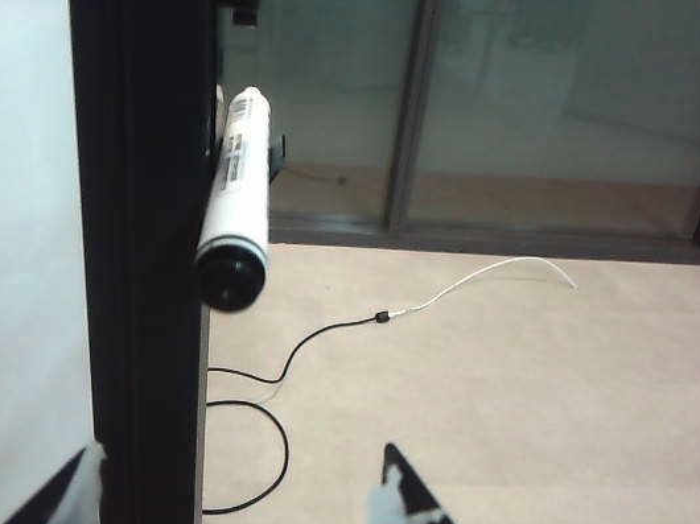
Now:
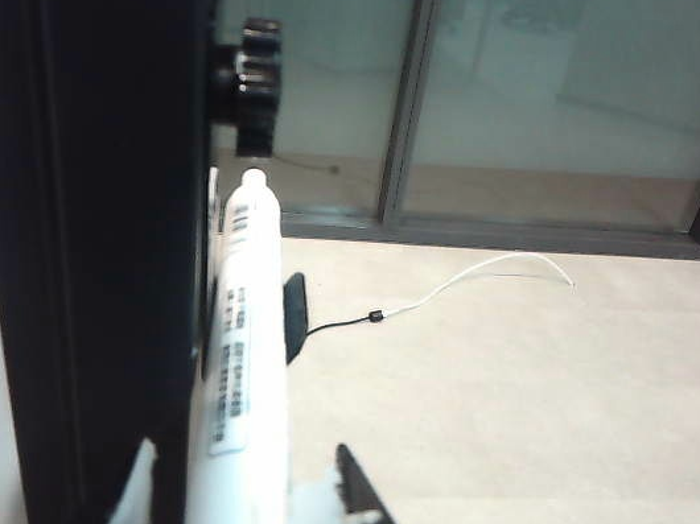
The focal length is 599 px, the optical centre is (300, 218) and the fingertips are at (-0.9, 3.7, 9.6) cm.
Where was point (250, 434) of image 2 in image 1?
[241, 187]
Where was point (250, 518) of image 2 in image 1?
[239, 218]
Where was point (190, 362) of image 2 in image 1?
[205, 163]
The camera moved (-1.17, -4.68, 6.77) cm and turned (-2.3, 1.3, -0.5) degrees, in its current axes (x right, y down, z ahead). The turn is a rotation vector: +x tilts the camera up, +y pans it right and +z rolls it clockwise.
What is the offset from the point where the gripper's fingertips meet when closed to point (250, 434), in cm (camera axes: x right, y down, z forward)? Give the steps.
Match in image 1: (241, 187)
Lens distortion: small
Corrected for the turn = (241, 187) rotated by (2.3, -1.3, 0.5) degrees = (227, 162)
Disparity in y = 162 − 434 = -272 px
Pixels from centre = 162 − 218 = -56 px
Depth = (focal length × move down − pixels from centre × move ahead) / disparity = (599 × (-4.68) − (-56) × 6.77) / (-272) = (-2803.32 − (-379.12)) / (-272) = -2424.2 / (-272) = 8.9 cm
Right of the camera = (x − centre x) × depth / focal length = (250 − 300) × 8.9 / 599 = -0.7 cm
Down from the camera = (y − centre y) × depth / focal length = (434 − 218) × 8.9 / 599 = 3.2 cm
Offset = (right, down, depth) − fingertips = (-0.7, 3.2, 8.9) − (-0.9, 3.7, 9.6) = (0.2, -0.5, -0.7) cm
Is that point where the fingertips would close? yes
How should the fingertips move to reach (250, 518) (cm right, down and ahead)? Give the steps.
Match in image 1: (239, 218)
Lens distortion: small
Corrected for the turn = (239, 218) rotated by (2.3, -1.3, 0.5) degrees = (225, 193)
Disparity in y = 193 − 518 = -325 px
Pixels from centre = 193 − 218 = -25 px
Depth = (focal length × move down − pixels from centre × move ahead) / disparity = (599 × (-4.68) − (-25) × 6.77) / (-325) = (-2803.32 − (-169.25)) / (-325) = -2634.07 / (-325) = 8.1 cm
Right of the camera = (x − centre x) × depth / focal length = (250 − 300) × 8.1 / 599 = -0.7 cm
Down from the camera = (y − centre y) × depth / focal length = (518 − 218) × 8.1 / 599 = 4.1 cm
Offset = (right, down, depth) − fingertips = (-0.7, 4.1, 8.1) − (-0.9, 3.7, 9.6) = (0.2, 0.4, -1.5) cm
Is that point where the fingertips would close? yes
